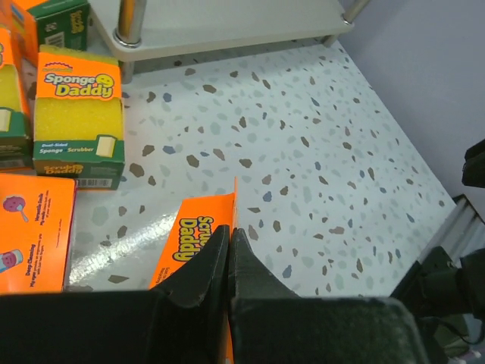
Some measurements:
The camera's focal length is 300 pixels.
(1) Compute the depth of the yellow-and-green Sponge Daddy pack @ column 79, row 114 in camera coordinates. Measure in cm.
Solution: 26.7 cm
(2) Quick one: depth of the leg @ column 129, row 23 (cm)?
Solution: 30.3 cm
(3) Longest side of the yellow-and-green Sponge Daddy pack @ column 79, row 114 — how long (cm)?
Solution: 12.8 cm
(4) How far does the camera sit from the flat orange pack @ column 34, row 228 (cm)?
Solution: 23.8 cm
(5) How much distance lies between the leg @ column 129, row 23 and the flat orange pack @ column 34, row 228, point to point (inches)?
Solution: 8.6 in
